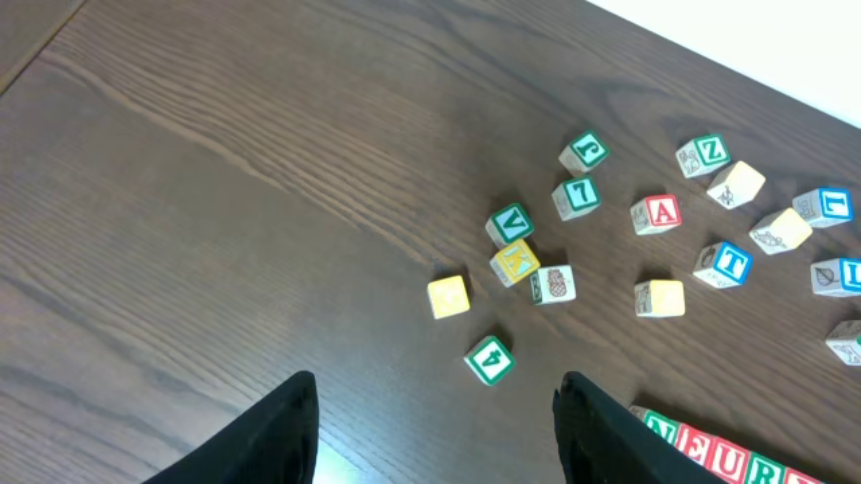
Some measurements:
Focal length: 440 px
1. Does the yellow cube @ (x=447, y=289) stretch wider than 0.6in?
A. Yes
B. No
A. Yes
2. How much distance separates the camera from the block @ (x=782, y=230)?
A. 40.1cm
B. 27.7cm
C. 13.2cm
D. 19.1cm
A. 40.1cm
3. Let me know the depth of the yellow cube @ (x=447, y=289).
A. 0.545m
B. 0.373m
B. 0.373m
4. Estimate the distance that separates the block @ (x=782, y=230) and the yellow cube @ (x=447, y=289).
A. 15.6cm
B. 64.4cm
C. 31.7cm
C. 31.7cm
